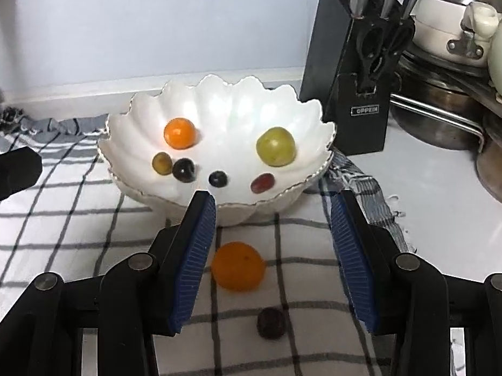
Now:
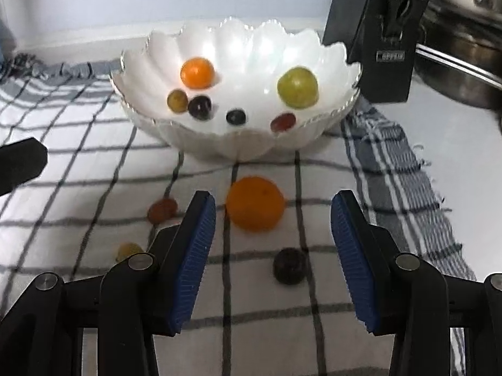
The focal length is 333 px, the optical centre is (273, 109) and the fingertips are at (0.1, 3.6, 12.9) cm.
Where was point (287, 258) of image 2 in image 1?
[268, 318]
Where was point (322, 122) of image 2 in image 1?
[300, 187]
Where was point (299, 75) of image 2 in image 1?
[276, 135]
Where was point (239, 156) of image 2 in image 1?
[222, 222]
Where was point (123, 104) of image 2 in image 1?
[111, 172]
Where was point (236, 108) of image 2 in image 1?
[218, 170]
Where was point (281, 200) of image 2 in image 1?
[262, 263]
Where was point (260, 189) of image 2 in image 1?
[242, 254]
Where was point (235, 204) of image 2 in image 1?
[220, 268]
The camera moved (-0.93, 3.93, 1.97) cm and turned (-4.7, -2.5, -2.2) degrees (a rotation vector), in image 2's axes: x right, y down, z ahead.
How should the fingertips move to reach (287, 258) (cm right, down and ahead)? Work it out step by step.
In image 1: (268, 318)
Lens distortion: too large to triangulate
Estimated depth ≈ 21.5 cm
Right of the camera ≈ 1.0 cm
Down from the camera ≈ 10.4 cm
Offset = (right, down, depth) − fingertips = (1.0, 10.4, 21.5) − (0.1, 3.6, 12.9) = (0.9, 6.8, 8.6) cm
Between the fingers? no
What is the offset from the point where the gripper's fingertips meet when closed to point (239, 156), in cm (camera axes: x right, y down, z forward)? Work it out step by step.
In image 1: (222, 222)
Lens distortion: too large to triangulate
Estimated depth ≈ 29.5 cm
Right of the camera = (x − centre x) × depth ÷ focal length = (239 − 273) × 29.5 ÷ 333 = -3.0 cm
Down from the camera = (y − centre y) × depth ÷ focal length = (156 − 109) × 29.5 ÷ 333 = 4.2 cm
Offset = (right, down, depth) − fingertips = (-3.0, 4.2, 29.5) − (0.1, 3.6, 12.9) = (-3.1, 0.6, 16.6) cm
Between the fingers? no
